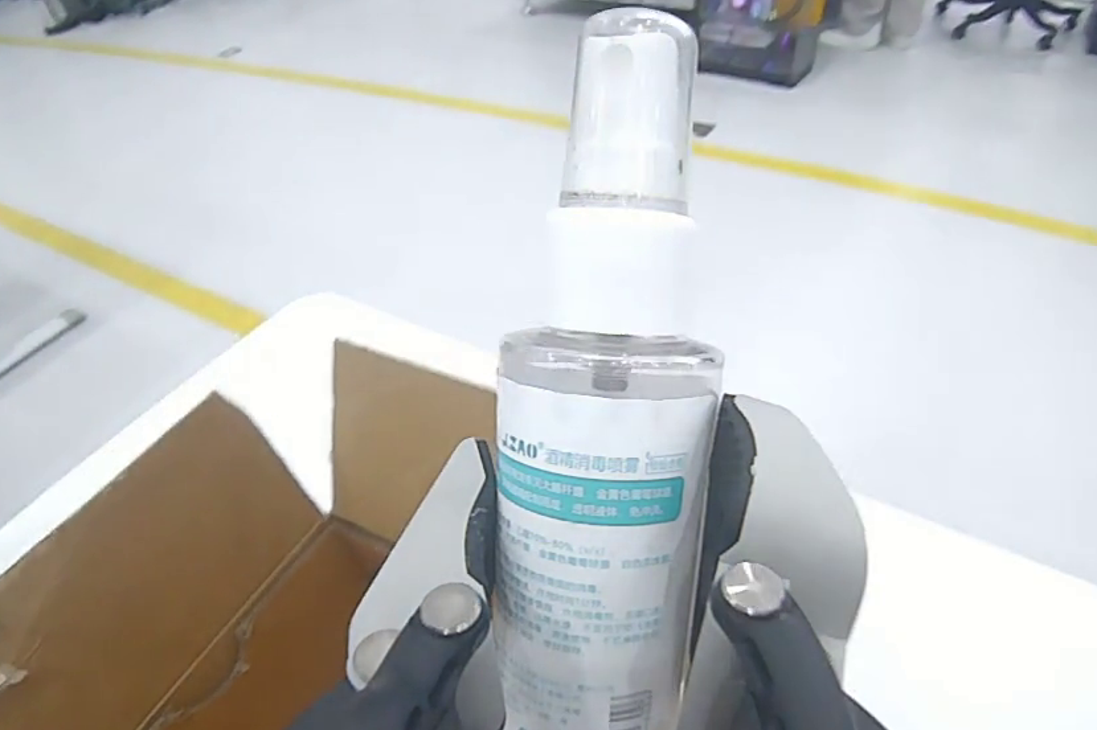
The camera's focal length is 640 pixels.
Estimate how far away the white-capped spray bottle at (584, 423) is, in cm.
11.0
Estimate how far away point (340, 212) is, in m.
2.157
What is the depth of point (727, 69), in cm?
269.4
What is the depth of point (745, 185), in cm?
210.0
